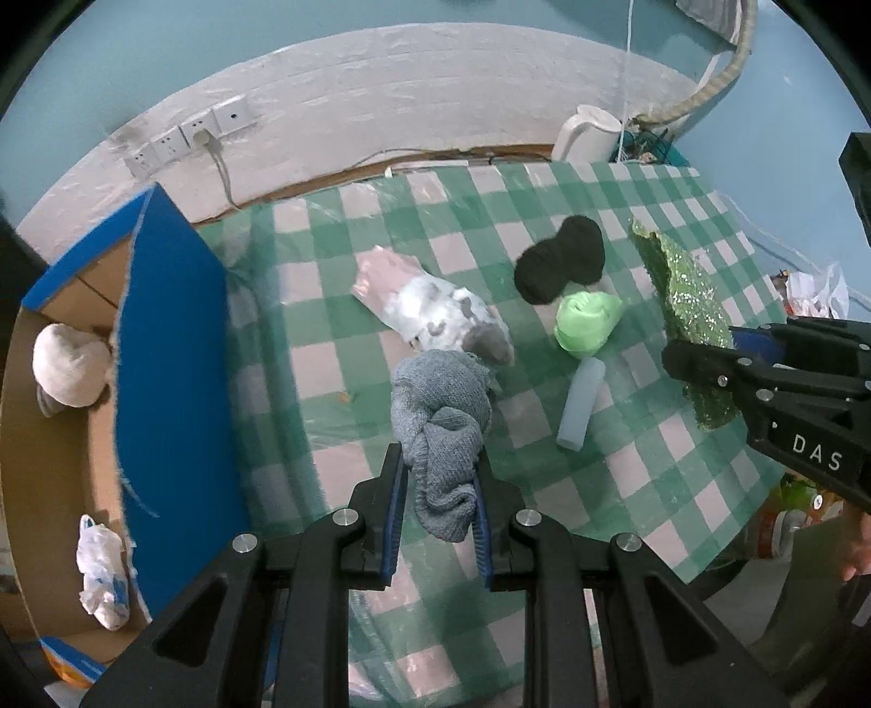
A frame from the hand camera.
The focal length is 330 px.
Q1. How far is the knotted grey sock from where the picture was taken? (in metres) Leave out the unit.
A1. 0.114

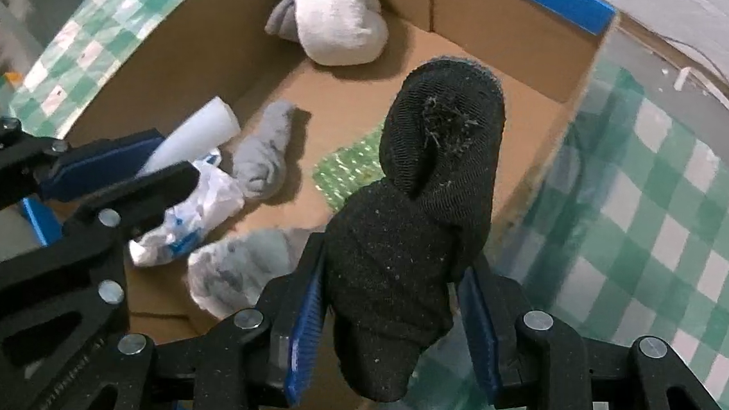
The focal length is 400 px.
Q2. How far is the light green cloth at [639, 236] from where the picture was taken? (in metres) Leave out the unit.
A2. 0.241

